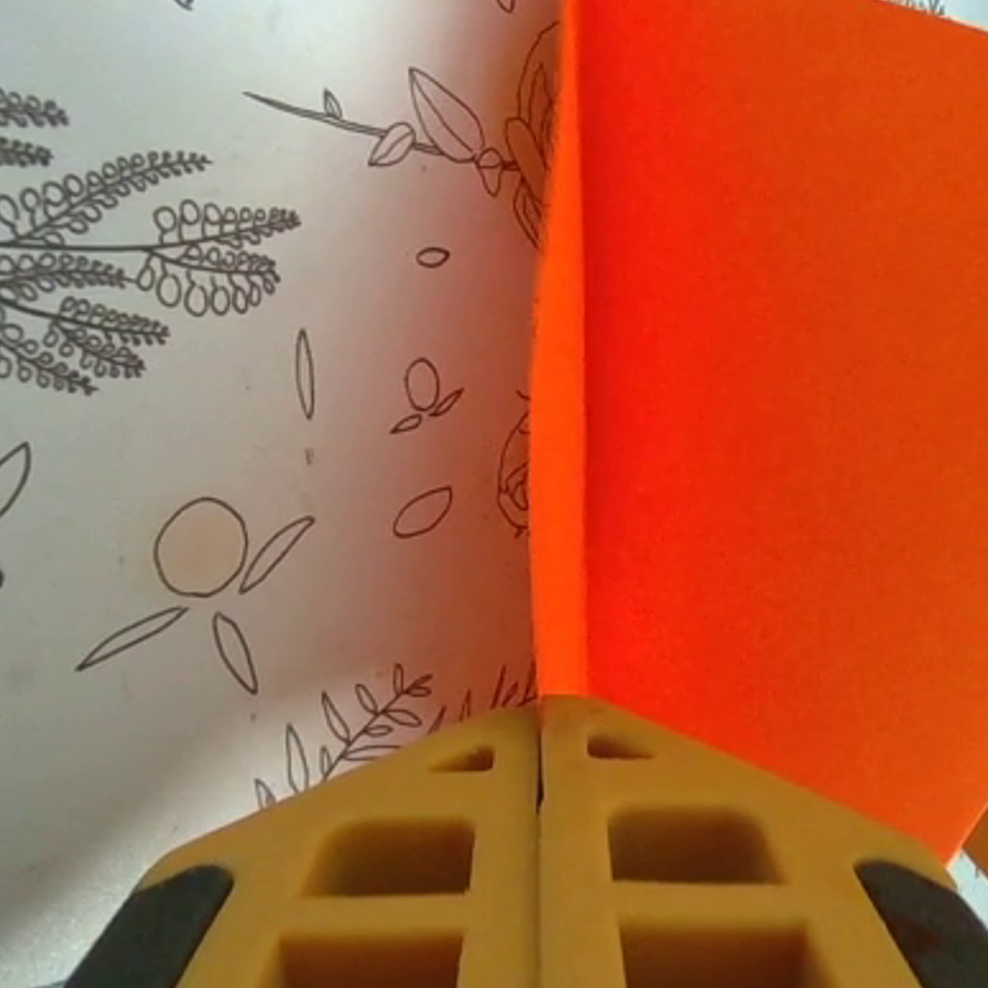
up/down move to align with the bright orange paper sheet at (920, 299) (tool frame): Up: 0.038 m
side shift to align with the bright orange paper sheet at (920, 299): Right: 0.035 m
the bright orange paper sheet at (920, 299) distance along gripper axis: 0.019 m
